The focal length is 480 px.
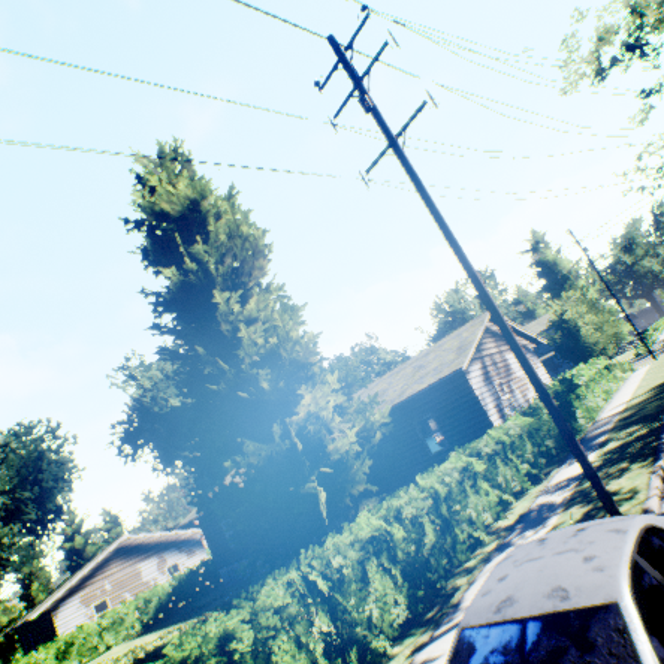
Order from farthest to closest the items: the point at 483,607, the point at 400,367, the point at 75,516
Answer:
1. the point at 75,516
2. the point at 400,367
3. the point at 483,607

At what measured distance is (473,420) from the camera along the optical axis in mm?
18568

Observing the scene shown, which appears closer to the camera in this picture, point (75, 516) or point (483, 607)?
point (483, 607)

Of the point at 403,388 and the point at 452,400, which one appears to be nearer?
the point at 452,400

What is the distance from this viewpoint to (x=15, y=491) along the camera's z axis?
113ft

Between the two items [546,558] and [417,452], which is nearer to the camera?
[546,558]

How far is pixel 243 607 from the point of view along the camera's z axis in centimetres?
641

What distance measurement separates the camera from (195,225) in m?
21.8

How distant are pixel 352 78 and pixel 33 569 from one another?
60077 mm

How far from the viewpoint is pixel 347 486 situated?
16.8 meters

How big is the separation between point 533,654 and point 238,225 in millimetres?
19089

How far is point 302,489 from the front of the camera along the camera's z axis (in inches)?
653

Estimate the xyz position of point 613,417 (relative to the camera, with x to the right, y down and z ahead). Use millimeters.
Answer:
(11595, 3542, 19433)

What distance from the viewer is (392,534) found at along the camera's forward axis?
9.55 metres

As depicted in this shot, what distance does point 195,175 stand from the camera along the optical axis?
77.2ft

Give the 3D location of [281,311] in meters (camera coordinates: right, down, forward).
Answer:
(-2.12, -0.84, 20.39)

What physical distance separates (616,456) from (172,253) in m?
18.6

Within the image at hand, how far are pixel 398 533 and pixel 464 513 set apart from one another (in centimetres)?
276

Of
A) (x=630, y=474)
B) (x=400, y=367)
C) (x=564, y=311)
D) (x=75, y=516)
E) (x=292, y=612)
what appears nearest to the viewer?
(x=292, y=612)

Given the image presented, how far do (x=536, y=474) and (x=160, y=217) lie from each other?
18.5 meters

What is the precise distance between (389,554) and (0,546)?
110ft

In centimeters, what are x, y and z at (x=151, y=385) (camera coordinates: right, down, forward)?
(-1683, 499, 4466)

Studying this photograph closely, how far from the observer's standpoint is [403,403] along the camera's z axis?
62.4ft
